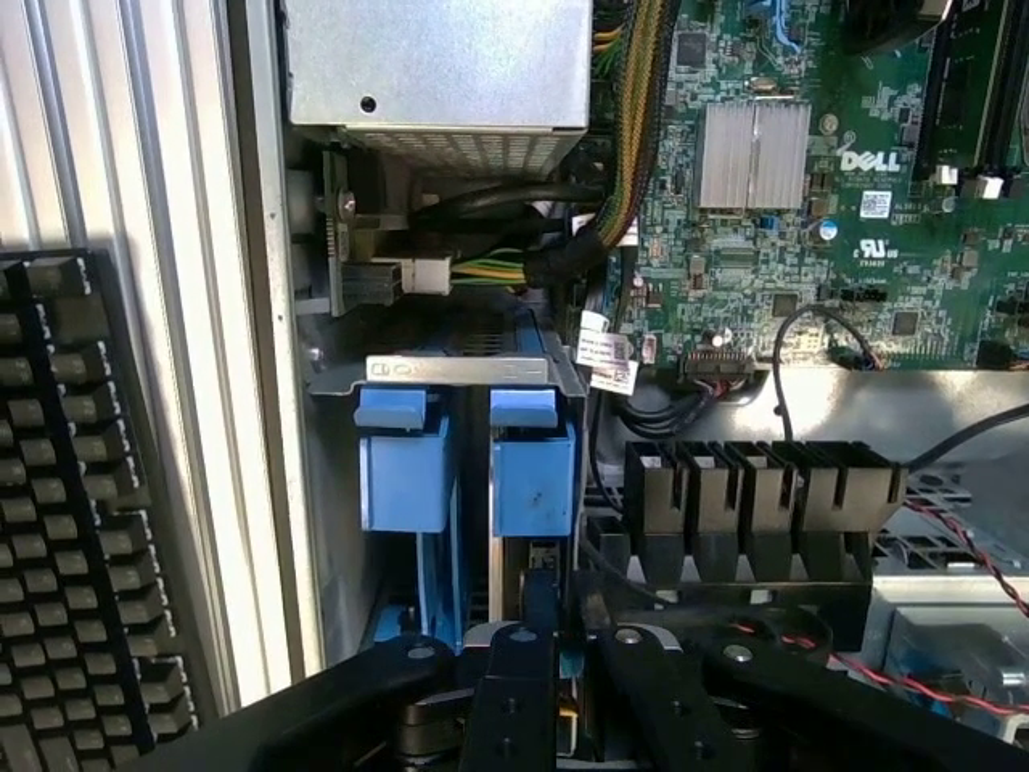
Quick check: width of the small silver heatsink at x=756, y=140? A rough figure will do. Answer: about 4cm
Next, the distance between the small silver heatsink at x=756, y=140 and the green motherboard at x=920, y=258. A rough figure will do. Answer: about 10cm
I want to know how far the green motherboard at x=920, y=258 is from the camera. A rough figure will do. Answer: about 29cm
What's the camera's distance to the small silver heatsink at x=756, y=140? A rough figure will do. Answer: about 26cm
